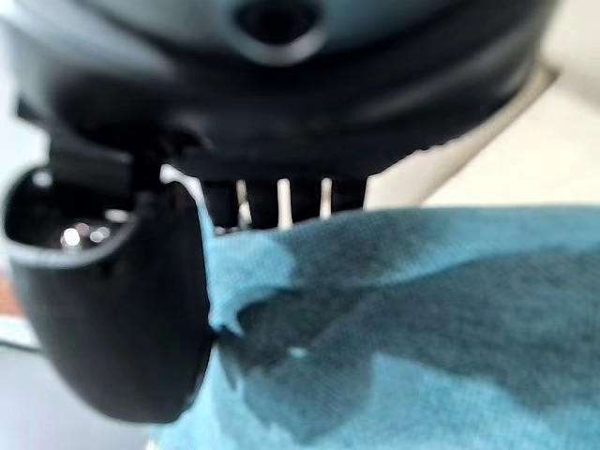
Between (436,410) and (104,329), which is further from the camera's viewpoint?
(436,410)

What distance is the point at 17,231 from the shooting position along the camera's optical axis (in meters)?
0.060

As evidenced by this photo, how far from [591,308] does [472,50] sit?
0.312ft

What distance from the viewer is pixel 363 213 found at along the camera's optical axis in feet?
0.331

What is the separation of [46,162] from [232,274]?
0.061 m

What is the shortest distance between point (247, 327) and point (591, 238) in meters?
0.121

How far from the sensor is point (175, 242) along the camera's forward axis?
0.072m

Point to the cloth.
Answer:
(394, 310)

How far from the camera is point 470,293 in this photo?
0.096 m

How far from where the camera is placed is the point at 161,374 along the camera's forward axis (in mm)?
80

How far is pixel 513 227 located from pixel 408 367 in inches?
2.36

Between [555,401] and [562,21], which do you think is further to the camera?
[562,21]

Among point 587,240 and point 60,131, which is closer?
point 60,131

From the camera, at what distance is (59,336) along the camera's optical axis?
0.065m

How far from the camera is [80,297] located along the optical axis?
0.061 meters

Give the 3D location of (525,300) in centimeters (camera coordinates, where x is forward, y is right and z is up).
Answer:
(9.4, 7.6, -2.2)

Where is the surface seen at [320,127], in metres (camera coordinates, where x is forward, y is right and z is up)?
(0.059, 0.004, 0.022)

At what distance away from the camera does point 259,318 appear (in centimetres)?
9.9
